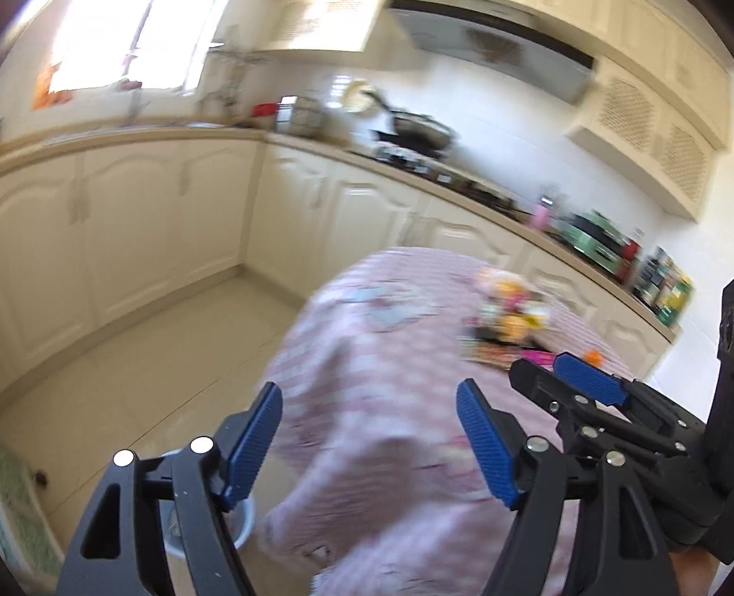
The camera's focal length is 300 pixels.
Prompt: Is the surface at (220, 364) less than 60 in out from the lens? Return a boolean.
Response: true

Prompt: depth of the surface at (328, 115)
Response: 154.2 cm

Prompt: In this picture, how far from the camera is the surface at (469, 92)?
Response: 122.0 cm

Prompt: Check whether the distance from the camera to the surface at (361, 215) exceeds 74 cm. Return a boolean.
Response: true

